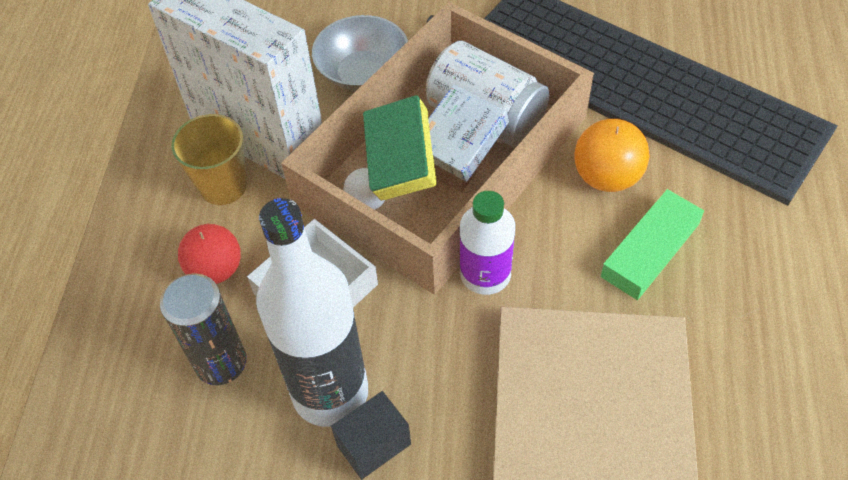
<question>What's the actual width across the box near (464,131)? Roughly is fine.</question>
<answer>7 cm</answer>
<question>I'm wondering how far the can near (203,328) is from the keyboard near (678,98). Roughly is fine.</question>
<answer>61 cm</answer>
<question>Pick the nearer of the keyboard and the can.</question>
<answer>the can</answer>
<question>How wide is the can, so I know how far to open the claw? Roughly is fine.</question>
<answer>5 cm</answer>
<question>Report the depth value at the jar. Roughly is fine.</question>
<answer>101 cm</answer>
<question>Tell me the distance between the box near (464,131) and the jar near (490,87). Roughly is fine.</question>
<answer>7 cm</answer>
